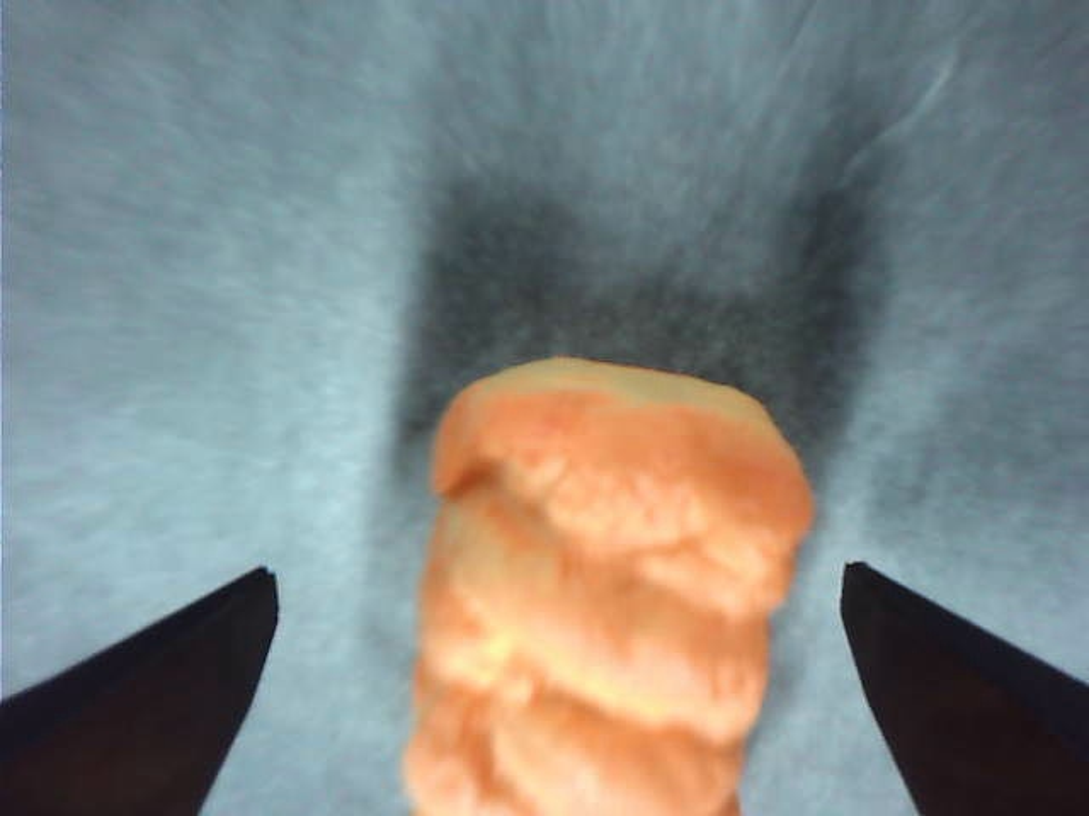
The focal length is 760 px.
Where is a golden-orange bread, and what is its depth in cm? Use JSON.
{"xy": [613, 595], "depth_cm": 10.6}
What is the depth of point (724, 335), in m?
0.132
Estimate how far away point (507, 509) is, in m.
0.112
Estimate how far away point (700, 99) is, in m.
0.122
